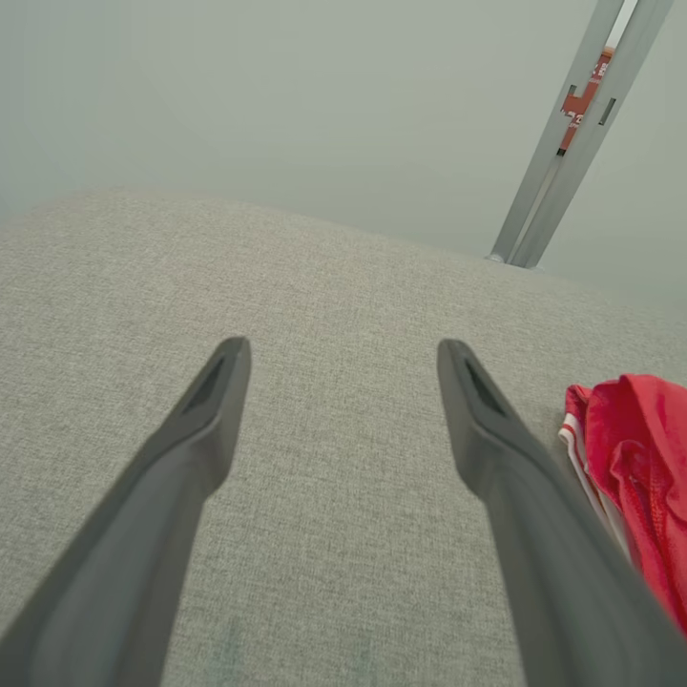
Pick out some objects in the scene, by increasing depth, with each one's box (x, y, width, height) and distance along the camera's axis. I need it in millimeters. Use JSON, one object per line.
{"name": "gray metal frame", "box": [505, 0, 168, 267], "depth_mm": 558}
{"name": "gray metal frame", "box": [489, 0, 134, 262], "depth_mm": 567}

